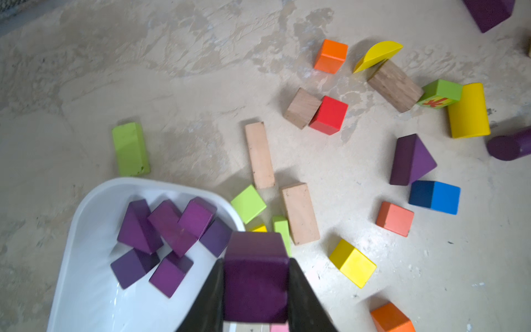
With y measured upward from the image's bottom edge, is the y of the bare wood block located at (390, 81) less than the y of the purple brick located at (257, 259)?
=> No.
For someone opposite the camera, to bring the dark purple cube located at (166, 278) closer to the purple brick located at (257, 259), should I say move it to your right or left?
=> Left.
When adding a border on one side to centre the bare wood block located at (390, 81), which side gets the border, right or left?
=> Right.
Suppose the image is cut in two down the middle and only the left piece is saved. Is the yellow cylinder located at (467, 112) in the saved piece?
=> No.
If you flipped this picture across its horizontal axis, on which side of the purple brick located at (257, 259) would the bare wood block located at (390, 81) be: right or left?
=> Right.
Would the dark purple cube located at (166, 278) need a longer hook than the purple brick located at (257, 259) to pull it in to the camera?
=> Yes.
